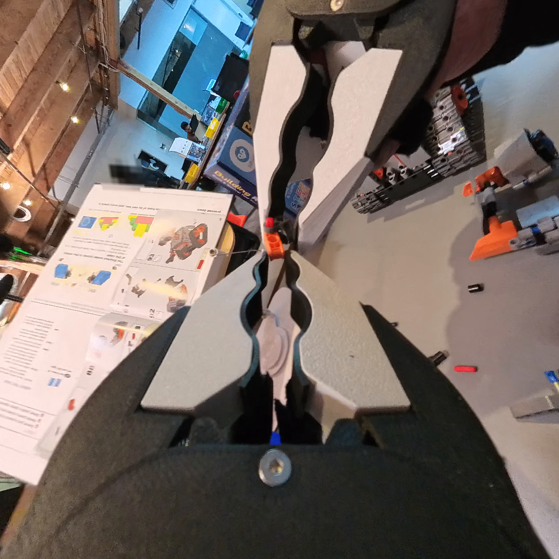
Estimate how far from the lens the black tracked assembly near (x=449, y=135) is. Answer in a sentence. From the lens, the black tracked assembly near (x=449, y=135) is about 28.4 cm away.
Estimate how far from the lens the instruction sheet near (x=97, y=273) is. Answer in a sentence. From the lens, the instruction sheet near (x=97, y=273) is about 41.8 cm away.
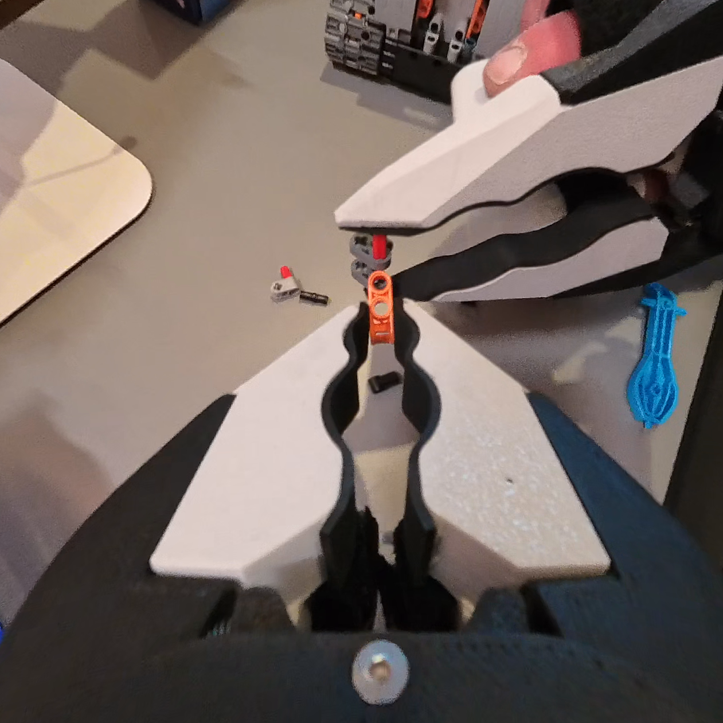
Estimate how far from the lens the small orange connector near (x=380, y=315) is. Answer in a sentence. From the lens, the small orange connector near (x=380, y=315) is about 14.6 cm away.
Estimate how far from the lens the red axle near (x=377, y=249) is. Answer in a sentence. From the lens, the red axle near (x=377, y=249) is about 14.1 cm away.
